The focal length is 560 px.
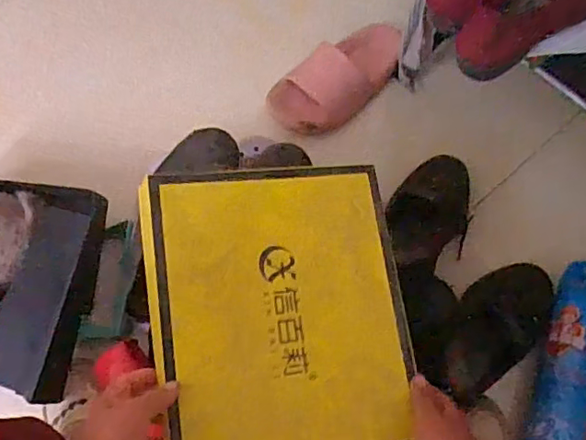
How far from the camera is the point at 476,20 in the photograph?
0.704 m

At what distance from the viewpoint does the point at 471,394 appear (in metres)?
0.671

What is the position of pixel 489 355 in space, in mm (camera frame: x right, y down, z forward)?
(240, 166, 685)

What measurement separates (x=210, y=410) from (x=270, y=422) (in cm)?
5.6

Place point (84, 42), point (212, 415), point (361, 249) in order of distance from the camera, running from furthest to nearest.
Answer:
point (84, 42) → point (361, 249) → point (212, 415)

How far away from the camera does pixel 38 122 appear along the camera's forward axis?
0.873 m

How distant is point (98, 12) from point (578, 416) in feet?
2.971

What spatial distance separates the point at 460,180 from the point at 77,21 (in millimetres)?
664

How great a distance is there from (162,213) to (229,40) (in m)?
0.521

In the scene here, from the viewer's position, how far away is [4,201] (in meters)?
0.702

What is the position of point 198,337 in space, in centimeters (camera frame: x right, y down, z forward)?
(-8.8, 10.8, 51.8)

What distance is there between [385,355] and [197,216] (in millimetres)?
226

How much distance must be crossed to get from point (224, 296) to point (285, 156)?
235 mm

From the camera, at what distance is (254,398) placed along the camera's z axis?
0.521 metres

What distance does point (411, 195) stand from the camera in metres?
0.761

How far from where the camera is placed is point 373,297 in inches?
22.02

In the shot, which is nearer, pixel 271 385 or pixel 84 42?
pixel 271 385

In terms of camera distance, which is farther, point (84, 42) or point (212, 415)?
point (84, 42)

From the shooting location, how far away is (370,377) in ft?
1.768

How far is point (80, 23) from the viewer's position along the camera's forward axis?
92.7 cm

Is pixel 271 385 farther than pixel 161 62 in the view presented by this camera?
No

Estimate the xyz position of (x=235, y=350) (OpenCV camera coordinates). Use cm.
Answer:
(-5.4, 12.2, 52.4)

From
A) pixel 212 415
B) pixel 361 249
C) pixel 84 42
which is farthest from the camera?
pixel 84 42
